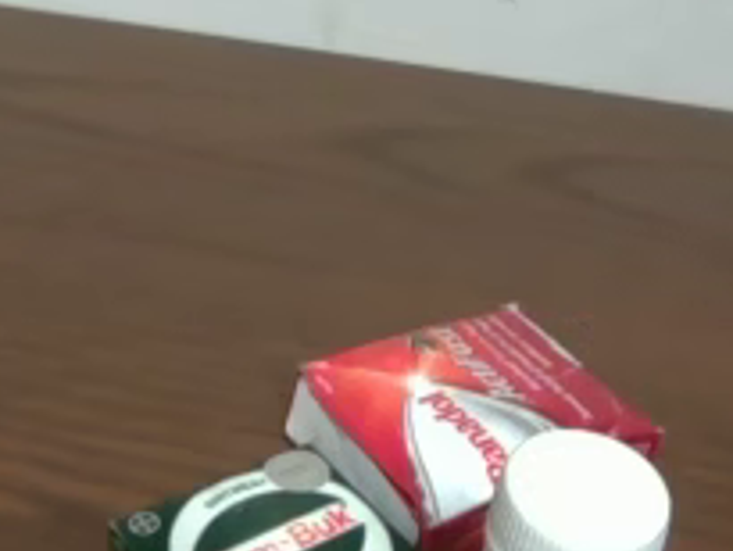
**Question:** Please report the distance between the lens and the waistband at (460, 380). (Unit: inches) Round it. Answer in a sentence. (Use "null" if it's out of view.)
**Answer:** null

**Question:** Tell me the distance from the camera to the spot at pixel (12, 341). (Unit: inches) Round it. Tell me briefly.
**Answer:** 15 inches from the camera.

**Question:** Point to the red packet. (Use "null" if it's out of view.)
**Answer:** (473, 413)

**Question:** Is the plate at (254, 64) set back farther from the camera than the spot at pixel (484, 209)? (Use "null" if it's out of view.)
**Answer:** null

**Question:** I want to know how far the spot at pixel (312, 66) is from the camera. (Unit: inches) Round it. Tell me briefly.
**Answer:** Approximately 24 inches.

